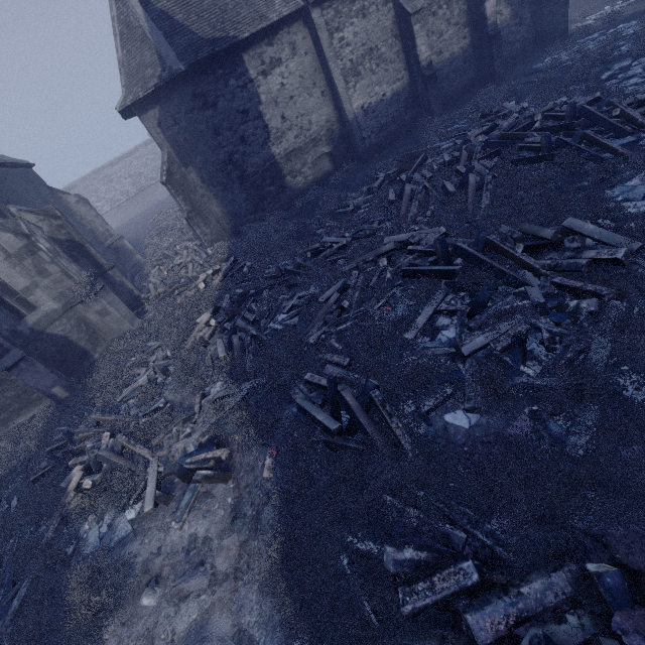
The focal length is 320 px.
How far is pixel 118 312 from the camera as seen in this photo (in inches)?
495

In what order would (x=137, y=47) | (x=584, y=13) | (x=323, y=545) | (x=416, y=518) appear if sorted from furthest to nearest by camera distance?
(x=584, y=13) > (x=137, y=47) > (x=323, y=545) > (x=416, y=518)

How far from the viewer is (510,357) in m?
5.09

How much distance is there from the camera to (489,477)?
398cm

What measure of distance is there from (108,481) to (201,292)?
7.61m

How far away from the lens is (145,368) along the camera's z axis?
34.2 feet

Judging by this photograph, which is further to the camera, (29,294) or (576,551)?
(29,294)

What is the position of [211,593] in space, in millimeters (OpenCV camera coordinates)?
(-1590, 3864, 4605)

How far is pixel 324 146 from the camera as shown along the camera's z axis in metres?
17.1

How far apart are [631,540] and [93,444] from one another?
9.91m

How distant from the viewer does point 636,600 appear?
2.65 metres

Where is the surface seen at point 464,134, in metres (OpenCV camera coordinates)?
(6.12, -8.12, 13.94)

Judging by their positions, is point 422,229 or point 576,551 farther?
point 422,229

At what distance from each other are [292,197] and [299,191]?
0.48 meters

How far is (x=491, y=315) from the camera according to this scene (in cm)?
569

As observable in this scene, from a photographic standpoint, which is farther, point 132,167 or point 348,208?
point 132,167

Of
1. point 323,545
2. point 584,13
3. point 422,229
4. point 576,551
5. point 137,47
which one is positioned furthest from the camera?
point 584,13

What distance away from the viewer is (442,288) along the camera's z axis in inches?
272

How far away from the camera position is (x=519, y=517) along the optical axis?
345 centimetres

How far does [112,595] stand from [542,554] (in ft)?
20.6

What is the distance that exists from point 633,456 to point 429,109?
18.6 metres

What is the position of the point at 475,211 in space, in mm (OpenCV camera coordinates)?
(4006, -2922, 8461)

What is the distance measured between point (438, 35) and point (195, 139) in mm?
13507
